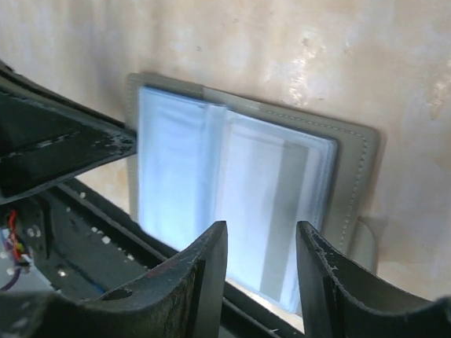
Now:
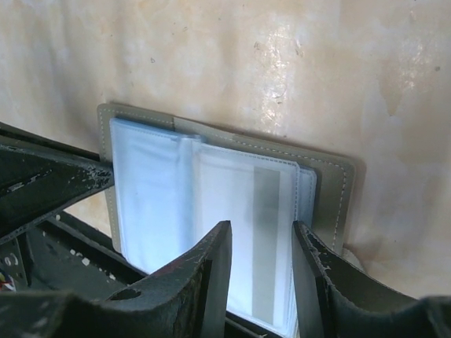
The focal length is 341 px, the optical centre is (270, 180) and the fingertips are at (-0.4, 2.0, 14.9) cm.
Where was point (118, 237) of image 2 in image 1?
[136, 208]
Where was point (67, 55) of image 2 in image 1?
[116, 37]
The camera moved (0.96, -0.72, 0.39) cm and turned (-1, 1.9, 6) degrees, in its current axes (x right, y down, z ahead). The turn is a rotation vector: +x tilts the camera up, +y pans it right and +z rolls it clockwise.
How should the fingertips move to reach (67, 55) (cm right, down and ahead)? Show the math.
In image 1: (116, 37)
Lens distortion: small
With the camera's turn undone = (116, 37) rotated by (1, -1.9, -6) degrees = (86, 45)
Shift in x = 86 - 67 = 19 px
Pixels from centre = 86 - 270 = -184 px
Depth = (focal length * move right - pixels from centre * move ahead) / shift = (341 * 0.96 - (-184) * 0.39) / 19 = (327.36 - (-71.76)) / 19 = 399.12 / 19 = 21.0 cm
Right of the camera ~ -12.7 cm
Down from the camera ~ -7.8 cm
From the fingertips = (right, down, depth) - fingertips = (-12.7, -7.8, 21.0) - (-0.4, 2.0, 14.9) = (-12.3, -9.8, 6.1) cm
Between the fingers? no
